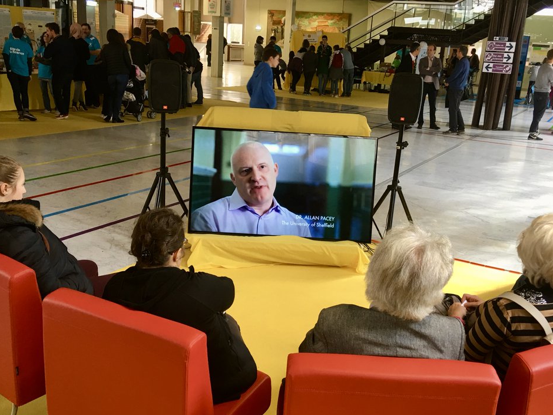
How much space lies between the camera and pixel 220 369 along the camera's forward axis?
6.15 ft

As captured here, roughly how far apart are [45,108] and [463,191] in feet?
24.4

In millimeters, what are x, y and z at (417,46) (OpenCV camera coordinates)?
(2796, -3182, 11018)

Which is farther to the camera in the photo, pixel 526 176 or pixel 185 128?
pixel 185 128

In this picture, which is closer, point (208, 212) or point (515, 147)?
point (208, 212)

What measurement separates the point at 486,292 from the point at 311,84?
46.6ft

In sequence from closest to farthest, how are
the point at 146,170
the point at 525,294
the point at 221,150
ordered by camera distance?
the point at 525,294 → the point at 221,150 → the point at 146,170

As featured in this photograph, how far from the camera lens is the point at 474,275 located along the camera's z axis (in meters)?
3.97

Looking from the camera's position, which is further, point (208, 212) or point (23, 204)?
point (208, 212)

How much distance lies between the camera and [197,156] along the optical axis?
3874 mm

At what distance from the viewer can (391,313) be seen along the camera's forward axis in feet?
5.42

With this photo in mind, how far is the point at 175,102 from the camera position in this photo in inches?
169

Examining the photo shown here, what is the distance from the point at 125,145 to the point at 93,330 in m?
6.57

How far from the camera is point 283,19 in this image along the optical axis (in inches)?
1056

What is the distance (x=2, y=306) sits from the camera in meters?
1.94

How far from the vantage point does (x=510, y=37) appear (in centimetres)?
1036

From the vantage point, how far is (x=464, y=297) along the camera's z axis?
267 centimetres

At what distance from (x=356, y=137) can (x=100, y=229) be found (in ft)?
7.36

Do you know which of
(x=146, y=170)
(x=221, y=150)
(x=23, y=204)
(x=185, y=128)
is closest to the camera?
(x=23, y=204)

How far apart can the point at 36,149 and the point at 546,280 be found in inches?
267

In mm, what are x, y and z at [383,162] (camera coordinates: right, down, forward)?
(1484, -623, 7698)

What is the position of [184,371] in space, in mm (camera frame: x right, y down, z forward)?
(-248, 439, 1502)

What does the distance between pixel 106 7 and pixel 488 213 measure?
406 inches
